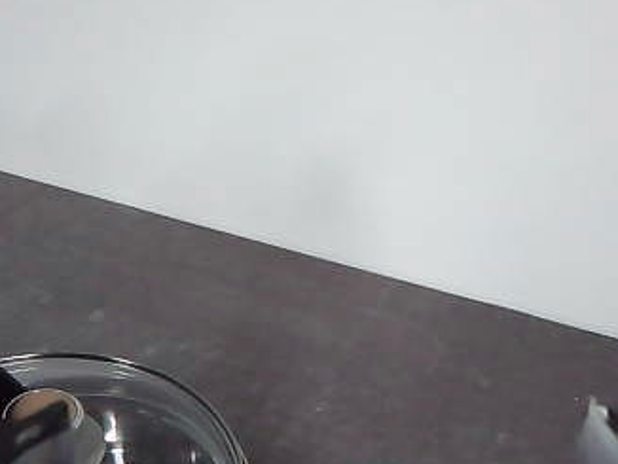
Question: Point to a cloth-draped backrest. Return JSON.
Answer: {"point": null}

